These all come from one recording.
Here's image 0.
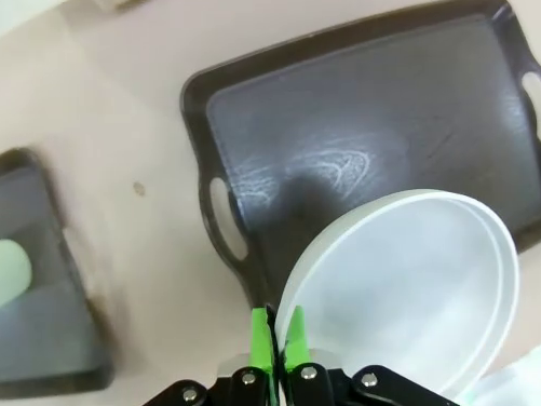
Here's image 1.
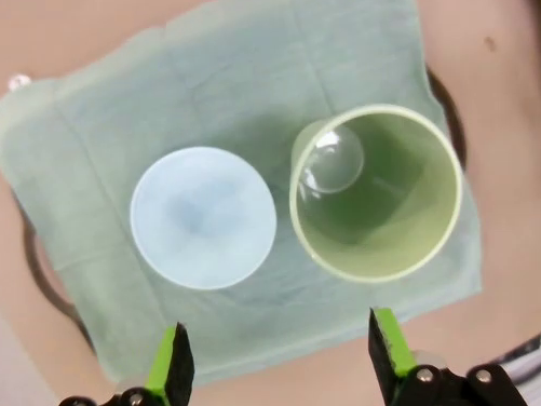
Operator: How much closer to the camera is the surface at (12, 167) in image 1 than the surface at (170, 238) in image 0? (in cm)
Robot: 8.1 cm
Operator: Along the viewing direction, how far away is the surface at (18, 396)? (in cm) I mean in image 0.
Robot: 35.4 cm
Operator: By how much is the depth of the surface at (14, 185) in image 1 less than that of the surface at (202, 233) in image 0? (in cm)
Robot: 8.3 cm
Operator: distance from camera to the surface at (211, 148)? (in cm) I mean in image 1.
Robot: 27.1 cm
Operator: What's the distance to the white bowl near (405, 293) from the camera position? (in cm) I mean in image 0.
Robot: 16.7 cm
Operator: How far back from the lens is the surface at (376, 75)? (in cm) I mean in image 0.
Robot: 39.7 cm
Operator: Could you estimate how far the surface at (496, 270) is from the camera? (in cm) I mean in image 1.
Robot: 34.9 cm
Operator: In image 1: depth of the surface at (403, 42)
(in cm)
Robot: 27.7 cm
